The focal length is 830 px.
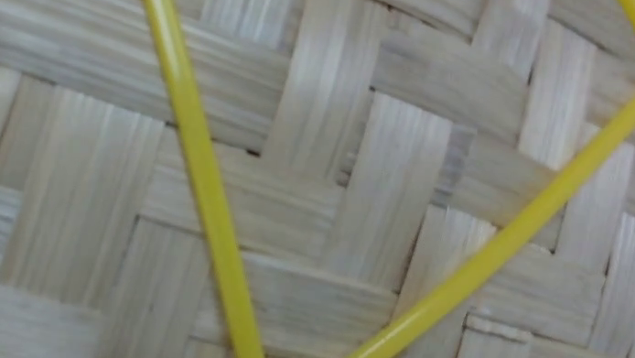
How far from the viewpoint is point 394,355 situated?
0.389 feet

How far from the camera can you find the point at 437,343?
12.1 cm

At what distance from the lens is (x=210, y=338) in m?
0.113

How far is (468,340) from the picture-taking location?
0.121 m
